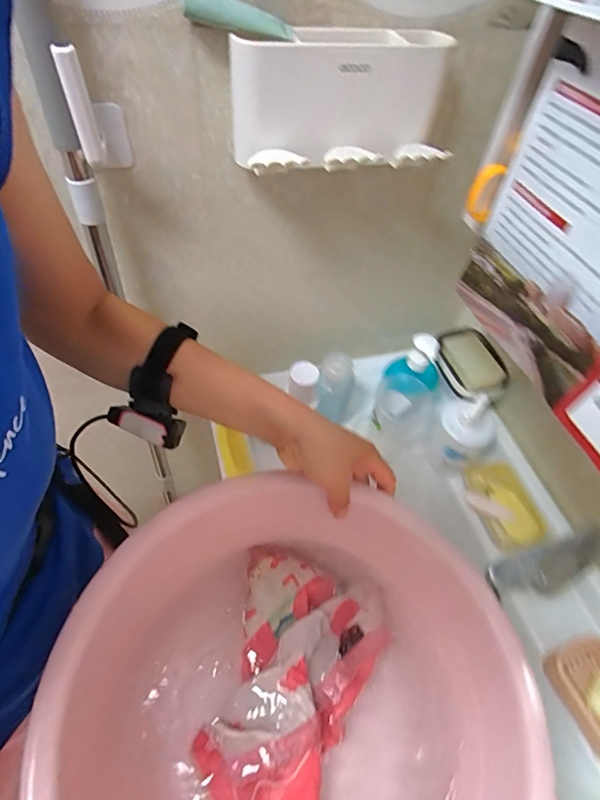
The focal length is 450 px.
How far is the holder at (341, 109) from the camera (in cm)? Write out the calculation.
Edges: (230, 101), (441, 92)
Actual size ≈ 21.1 cm
Apparent size = √((441 − 230)² + (101 − 92)²) = 211 px
Distance from the camera = focal length × actual size ÷ apparent size = 450 × 21.1 ÷ 211 = 45.0 cm
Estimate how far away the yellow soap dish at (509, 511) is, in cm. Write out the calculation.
Edges: (475, 464), (529, 546)
Actual size ≈ 14.8 cm
Apparent size = √((529 − 475)² + (546 − 464)²) = 98 px
Distance from the camera = focal length × actual size ÷ apparent size = 450 × 14.8 ÷ 98 = 68.0 cm
